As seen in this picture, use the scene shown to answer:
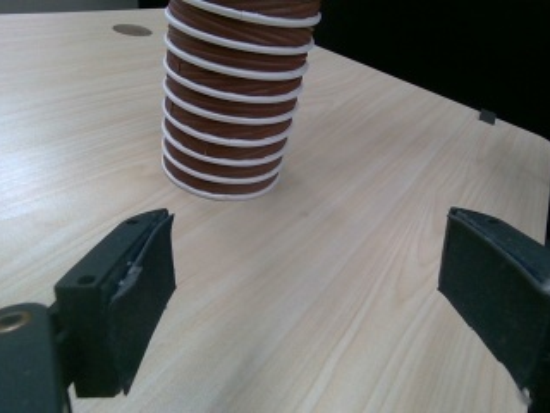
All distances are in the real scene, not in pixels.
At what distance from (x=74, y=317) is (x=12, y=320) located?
0.011 metres

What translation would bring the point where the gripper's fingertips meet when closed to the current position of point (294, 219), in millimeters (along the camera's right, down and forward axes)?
(4, 1, 135)

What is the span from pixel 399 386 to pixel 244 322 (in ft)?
0.252

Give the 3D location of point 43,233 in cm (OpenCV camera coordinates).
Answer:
(-12.3, 1.4, 19.6)

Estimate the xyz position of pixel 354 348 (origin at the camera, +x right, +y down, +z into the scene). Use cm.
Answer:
(3.9, 6.9, 18.1)

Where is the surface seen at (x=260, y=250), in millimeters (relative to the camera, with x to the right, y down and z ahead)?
(-9, 26, 219)

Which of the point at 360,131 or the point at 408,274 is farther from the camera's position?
the point at 360,131

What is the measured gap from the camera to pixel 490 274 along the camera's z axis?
0.075 meters

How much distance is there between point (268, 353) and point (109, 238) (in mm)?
111

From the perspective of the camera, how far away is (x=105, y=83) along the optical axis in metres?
0.346

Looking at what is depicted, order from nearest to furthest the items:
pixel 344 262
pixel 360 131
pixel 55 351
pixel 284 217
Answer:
pixel 55 351
pixel 344 262
pixel 284 217
pixel 360 131

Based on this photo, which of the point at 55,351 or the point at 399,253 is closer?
the point at 55,351

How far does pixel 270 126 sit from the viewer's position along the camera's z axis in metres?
0.227

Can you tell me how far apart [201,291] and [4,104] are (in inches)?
9.08

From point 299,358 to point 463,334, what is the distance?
0.311ft

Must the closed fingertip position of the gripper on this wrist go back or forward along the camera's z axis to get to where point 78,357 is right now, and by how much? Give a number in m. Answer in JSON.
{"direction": "back", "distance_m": 0.045}

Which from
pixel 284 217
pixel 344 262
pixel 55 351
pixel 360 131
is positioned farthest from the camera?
pixel 360 131

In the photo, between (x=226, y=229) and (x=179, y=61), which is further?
(x=226, y=229)

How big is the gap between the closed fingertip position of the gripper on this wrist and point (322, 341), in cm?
8.9

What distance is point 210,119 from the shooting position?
0.707ft

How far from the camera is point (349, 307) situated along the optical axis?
200 mm

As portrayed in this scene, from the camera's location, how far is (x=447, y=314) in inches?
8.27

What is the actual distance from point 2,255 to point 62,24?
14.85 inches

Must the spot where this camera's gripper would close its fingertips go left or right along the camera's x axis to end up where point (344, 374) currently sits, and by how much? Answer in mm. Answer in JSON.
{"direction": "right", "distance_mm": 23}

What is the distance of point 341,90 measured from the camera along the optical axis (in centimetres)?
46.7

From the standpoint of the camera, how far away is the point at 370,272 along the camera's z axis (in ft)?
0.734

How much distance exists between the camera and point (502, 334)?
0.072m
